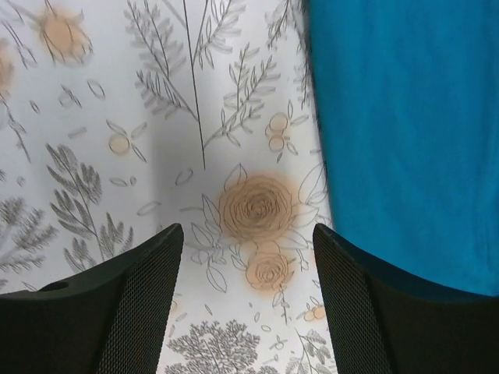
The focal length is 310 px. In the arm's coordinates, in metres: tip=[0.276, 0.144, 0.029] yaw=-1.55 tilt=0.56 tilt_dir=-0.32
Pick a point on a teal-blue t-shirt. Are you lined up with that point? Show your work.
Teal-blue t-shirt: pixel (406, 69)
Going straight down, the gripper lands at: (240, 214)
Error right in the picture ≈ 0.083 m
Error up in the picture ≈ 0.074 m
Picture right, in the arm's axes = (cos(yaw), sin(yaw)) = (cos(-1.55), sin(-1.55)) = (0.021, -1.000)
Picture up, in the arm's axes = (-sin(yaw), cos(yaw)) = (1.000, 0.021)
Move = error right · picture right + error up · picture up = 0.083 · (0.021, -1.000) + 0.074 · (1.000, 0.021) = (0.076, -0.081) m
New position = tip + move = (0.276, 0.144) + (0.076, -0.081) = (0.352, 0.063) m
Distance to move = √(0.076² + (-0.081)²) = 0.111 m
Lined up (within 0.02 m)? 0.111 ≥ 0.02, so no
